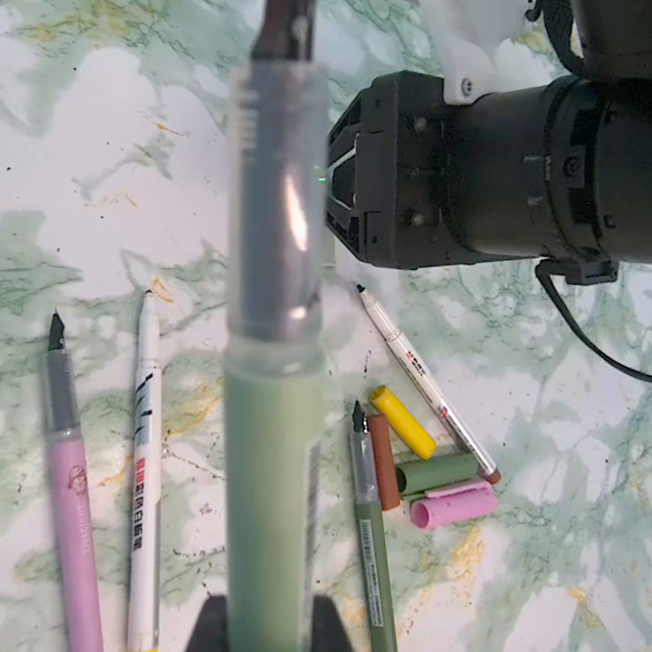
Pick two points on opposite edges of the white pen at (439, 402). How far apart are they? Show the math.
Real size ≈ 13.2 cm
Edge pixels: (357, 286), (497, 483)
Apparent size = √((497 − 357)² + (483 − 286)²) = 242 px
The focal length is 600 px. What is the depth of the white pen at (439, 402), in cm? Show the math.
Depth = focal length × real size ÷ apparent size = 600 × 13.2 ÷ 242 = 32.7 cm
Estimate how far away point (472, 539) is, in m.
0.326
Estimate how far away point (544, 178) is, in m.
0.188
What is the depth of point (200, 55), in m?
0.297
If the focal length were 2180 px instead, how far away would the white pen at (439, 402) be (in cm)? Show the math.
Depth = focal length × real size ÷ apparent size = 2180 × 13.2 ÷ 242 = 118.9 cm
